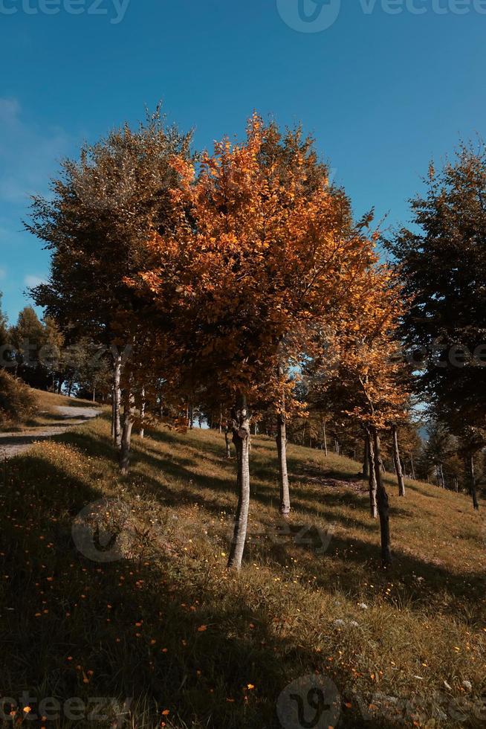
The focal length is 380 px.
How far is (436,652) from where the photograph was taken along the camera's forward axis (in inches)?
231

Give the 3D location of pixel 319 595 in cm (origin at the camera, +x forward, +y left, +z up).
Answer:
(738, -149, -447)

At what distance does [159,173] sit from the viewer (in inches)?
483

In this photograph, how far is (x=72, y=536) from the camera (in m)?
6.96

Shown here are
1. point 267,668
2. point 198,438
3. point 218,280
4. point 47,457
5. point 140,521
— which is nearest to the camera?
point 267,668

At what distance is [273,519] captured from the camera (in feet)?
45.9

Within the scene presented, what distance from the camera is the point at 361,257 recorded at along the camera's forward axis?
25.0ft

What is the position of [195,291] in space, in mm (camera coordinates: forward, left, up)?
(7027, 870, 1336)

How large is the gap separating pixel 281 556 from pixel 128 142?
14.0m

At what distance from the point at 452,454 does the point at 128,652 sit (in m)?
26.1

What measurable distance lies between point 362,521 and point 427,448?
131ft

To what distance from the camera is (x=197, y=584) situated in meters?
6.47

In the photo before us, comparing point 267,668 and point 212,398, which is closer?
point 267,668

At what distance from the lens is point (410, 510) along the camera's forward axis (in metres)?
20.3

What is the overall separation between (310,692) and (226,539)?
5829 millimetres

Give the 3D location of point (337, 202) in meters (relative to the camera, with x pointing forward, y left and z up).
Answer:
(7.09, -1.76, 3.01)

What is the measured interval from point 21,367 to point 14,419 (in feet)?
118

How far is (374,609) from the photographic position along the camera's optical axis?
7.01m

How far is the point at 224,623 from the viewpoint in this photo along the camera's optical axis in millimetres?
5383

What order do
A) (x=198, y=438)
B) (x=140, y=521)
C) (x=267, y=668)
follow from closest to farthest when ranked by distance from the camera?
(x=267, y=668), (x=140, y=521), (x=198, y=438)

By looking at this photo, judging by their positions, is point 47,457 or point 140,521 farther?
point 47,457

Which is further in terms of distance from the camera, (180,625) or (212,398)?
(212,398)

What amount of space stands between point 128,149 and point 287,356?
9.96m
